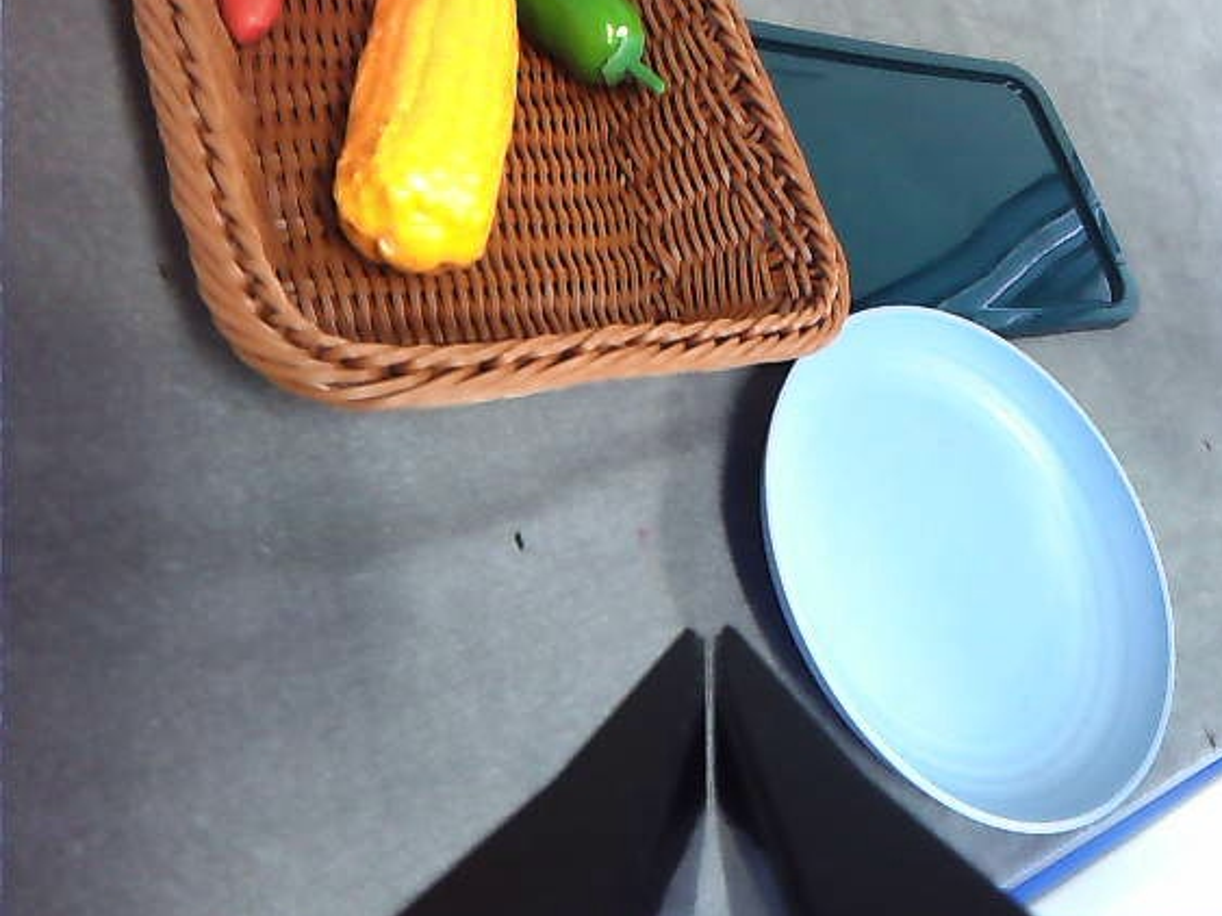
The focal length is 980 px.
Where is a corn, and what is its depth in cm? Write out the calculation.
Location: (426, 144)
Opposite edges: (356, 83), (511, 115)
Size in pixels = √((511 − 356)² + (115 − 83)²) = 158 px
Physical size ≈ 4.4 cm
Distance = focal length × physical size / size in pixels = 980 × 4.4 / 158 = 27.3 cm
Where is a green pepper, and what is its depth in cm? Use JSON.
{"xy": [571, 14], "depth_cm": 34.8}
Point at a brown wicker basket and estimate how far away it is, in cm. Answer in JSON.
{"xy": [663, 244], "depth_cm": 36.0}
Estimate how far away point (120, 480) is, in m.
0.26
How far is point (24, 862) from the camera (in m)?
0.21
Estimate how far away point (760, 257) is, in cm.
34.1
